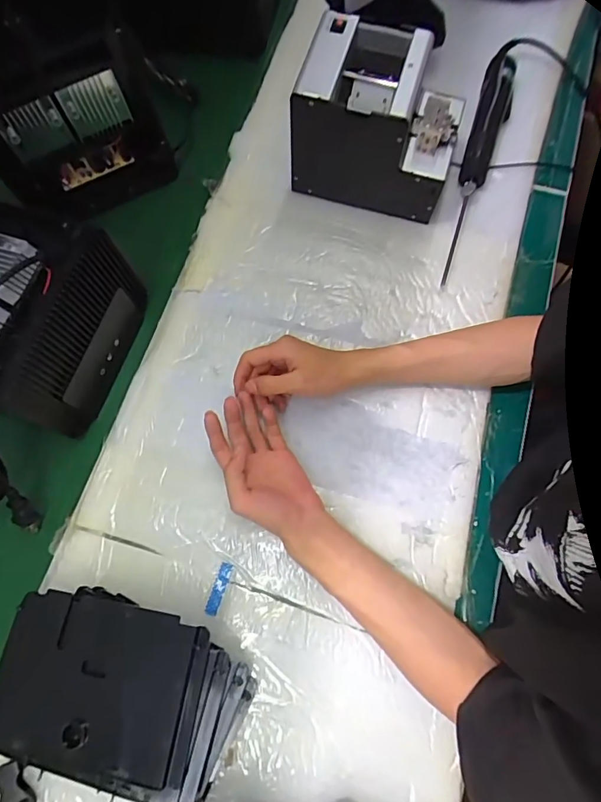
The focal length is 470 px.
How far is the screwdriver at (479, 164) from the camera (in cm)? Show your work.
Edges: (508, 43), (442, 287)
True size across the line of sight ~ 32.6 cm
Apparent size = sqrt((508 - 442)**2 + (287 - 43)**2) = 253 px
Distance = focal length * true size / apparent size = 470 * 32.6 / 253 = 60.6 cm
